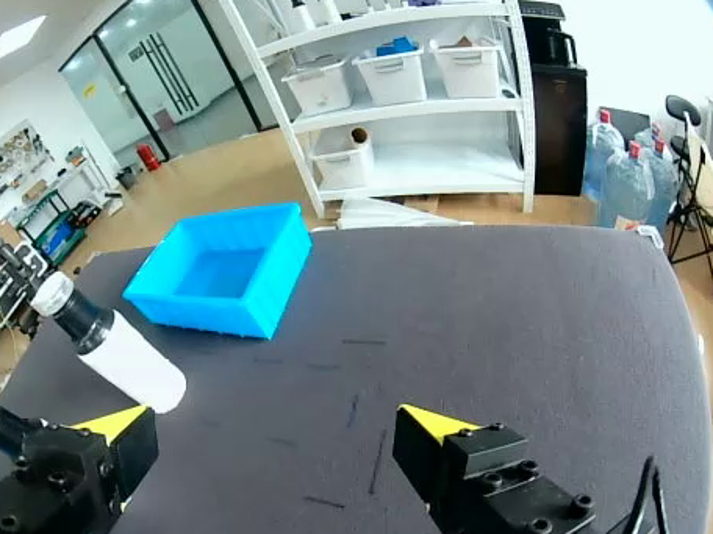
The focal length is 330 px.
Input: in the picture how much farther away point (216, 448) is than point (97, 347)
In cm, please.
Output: About 4.5 cm.
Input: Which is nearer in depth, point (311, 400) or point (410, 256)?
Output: Point (311, 400).
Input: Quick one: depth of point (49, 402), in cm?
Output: About 34.6 cm.
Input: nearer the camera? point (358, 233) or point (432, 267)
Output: Point (432, 267).
